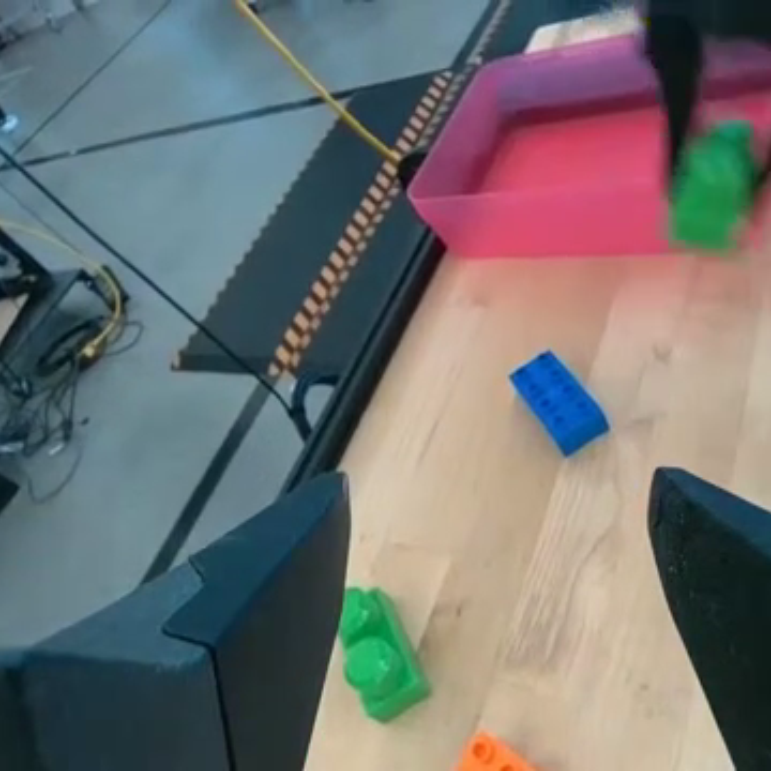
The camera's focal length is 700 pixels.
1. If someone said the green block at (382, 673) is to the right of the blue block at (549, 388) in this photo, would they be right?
no
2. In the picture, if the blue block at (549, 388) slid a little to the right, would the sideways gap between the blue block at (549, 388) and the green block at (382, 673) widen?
yes
